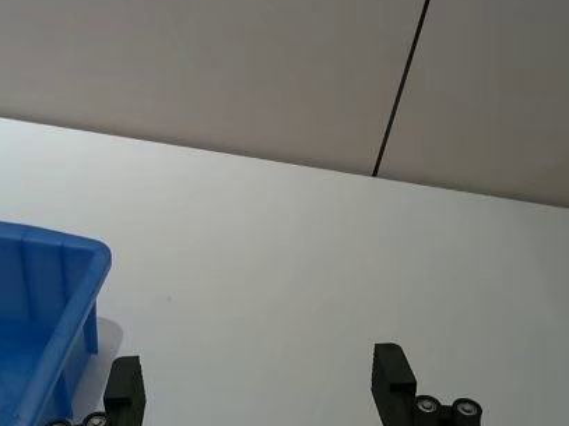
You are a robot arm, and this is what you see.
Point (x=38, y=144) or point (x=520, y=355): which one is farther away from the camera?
Point (x=38, y=144) is deeper.
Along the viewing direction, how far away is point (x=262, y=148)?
56.2 centimeters or so.
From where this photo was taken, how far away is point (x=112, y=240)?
Estimated at 42.2 centimeters.
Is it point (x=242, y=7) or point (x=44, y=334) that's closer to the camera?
That would be point (x=44, y=334).
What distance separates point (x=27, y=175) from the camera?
Roughly 46.9 centimeters.
